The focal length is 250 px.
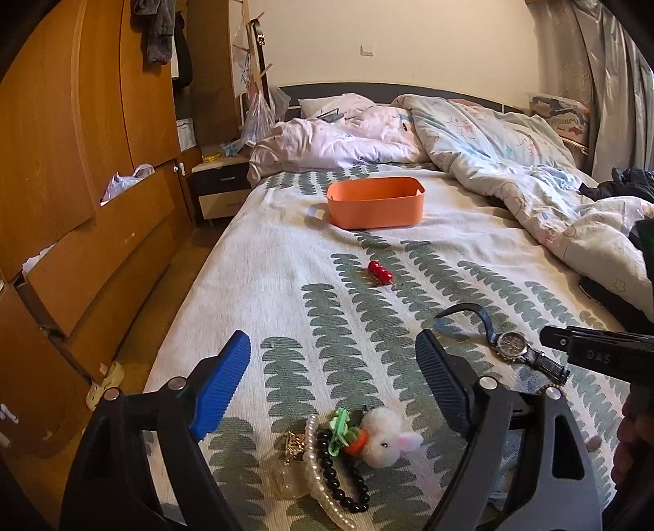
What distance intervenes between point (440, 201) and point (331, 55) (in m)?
1.43

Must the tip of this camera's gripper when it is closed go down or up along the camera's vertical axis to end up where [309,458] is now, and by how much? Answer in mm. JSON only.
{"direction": "down", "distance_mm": 107}

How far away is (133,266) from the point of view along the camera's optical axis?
0.77m

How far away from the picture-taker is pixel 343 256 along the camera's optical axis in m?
0.42

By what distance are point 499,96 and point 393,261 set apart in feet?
6.74

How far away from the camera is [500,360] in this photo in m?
0.21

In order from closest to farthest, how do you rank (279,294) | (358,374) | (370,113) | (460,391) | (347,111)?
(460,391) < (358,374) < (279,294) < (370,113) < (347,111)

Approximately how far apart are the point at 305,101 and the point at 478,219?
127.7 cm

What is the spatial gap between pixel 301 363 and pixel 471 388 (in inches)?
8.22

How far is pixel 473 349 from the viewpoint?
23.6 cm

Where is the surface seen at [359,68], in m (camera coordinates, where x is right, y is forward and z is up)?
(0.212, 1.307, 1.334)

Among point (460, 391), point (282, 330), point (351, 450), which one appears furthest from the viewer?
point (282, 330)

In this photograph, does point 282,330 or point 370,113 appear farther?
point 370,113

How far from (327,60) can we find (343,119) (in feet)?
2.35

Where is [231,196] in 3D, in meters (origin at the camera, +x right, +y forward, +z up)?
(-0.599, 1.449, 0.431)

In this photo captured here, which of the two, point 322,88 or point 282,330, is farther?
point 322,88

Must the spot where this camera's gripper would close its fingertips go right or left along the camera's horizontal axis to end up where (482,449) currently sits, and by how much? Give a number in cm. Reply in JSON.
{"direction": "right", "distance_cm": 3.9}

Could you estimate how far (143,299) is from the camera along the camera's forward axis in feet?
2.77

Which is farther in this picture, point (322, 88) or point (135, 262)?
point (322, 88)

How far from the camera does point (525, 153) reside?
939mm

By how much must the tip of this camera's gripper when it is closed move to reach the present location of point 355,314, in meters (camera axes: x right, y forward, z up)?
(0.034, 0.181, -0.026)

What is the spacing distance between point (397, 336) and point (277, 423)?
6.37 inches

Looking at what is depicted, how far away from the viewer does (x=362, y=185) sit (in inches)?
22.51

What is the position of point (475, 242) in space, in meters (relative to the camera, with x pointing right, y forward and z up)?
(0.269, 0.407, 0.043)

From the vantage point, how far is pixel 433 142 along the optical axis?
0.88 metres

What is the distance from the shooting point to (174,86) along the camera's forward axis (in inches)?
42.78

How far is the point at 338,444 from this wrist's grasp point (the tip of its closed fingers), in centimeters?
10.5
